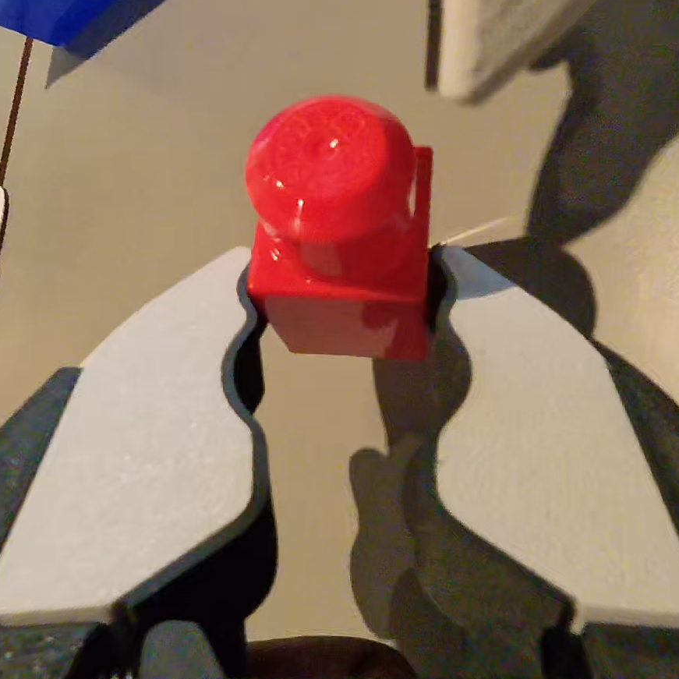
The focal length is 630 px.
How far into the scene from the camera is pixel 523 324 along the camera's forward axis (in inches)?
4.10

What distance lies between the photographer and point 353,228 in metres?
0.09

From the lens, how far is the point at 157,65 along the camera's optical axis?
298 millimetres

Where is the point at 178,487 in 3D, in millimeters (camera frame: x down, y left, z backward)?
(17, 19, -77)

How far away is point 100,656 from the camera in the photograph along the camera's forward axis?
63 millimetres

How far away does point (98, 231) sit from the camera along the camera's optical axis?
31.1cm

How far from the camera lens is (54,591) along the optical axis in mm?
66

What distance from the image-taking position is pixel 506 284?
114 mm

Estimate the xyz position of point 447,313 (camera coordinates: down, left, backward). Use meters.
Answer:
(-0.005, -0.019, -0.107)

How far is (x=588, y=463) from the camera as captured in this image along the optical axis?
80 mm

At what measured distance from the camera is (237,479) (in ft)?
0.26
